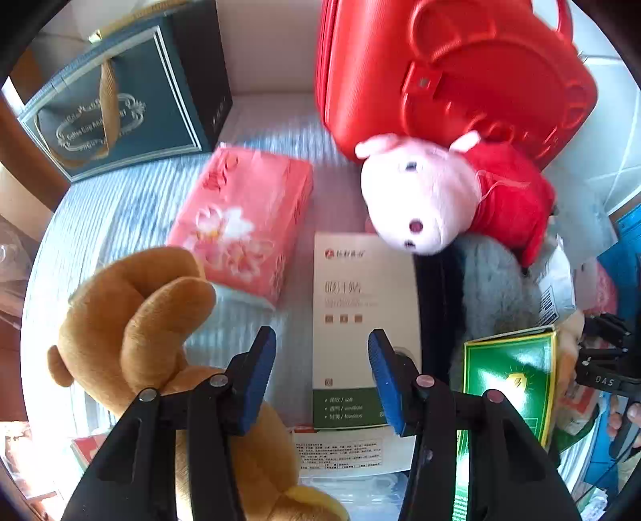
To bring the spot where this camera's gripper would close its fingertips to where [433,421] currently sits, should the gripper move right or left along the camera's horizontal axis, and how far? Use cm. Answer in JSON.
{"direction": "right", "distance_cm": 3.1}

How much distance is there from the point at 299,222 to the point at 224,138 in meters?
0.157

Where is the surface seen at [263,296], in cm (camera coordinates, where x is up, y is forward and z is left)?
(-1.9, 17.3, 4.0)

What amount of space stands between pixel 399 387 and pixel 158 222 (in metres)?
0.251

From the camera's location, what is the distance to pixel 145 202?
0.216 meters

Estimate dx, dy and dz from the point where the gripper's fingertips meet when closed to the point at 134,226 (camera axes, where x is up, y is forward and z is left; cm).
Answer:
(8.3, 7.8, 20.1)

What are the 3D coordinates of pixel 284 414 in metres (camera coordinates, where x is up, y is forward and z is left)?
(-0.112, 0.168, 0.028)

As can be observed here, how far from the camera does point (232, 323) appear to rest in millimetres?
187

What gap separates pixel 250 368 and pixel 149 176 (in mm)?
275

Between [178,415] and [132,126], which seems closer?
[178,415]

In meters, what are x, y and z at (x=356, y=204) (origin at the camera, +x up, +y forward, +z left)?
(0.066, 0.239, -0.037)

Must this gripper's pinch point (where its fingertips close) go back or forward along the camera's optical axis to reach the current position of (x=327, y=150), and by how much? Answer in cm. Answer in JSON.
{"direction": "forward", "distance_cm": 12.9}

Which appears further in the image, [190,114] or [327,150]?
[327,150]

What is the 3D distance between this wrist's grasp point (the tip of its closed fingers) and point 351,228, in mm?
128

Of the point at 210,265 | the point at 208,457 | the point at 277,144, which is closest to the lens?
the point at 208,457

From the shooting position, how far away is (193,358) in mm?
177

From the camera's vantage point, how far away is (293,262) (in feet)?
0.690

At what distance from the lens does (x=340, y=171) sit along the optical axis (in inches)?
9.89

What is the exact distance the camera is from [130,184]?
0.732 ft

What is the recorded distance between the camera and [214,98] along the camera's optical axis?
22.0cm

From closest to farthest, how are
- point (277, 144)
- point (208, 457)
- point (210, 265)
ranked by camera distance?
point (208, 457) → point (210, 265) → point (277, 144)

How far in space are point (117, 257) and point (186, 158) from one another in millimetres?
139

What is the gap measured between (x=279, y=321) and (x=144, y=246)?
0.521 feet

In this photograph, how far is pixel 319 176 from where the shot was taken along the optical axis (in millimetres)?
246

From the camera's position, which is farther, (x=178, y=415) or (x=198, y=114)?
(x=198, y=114)

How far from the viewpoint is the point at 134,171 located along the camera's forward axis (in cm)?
23.1

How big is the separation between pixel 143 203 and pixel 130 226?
0.029 m
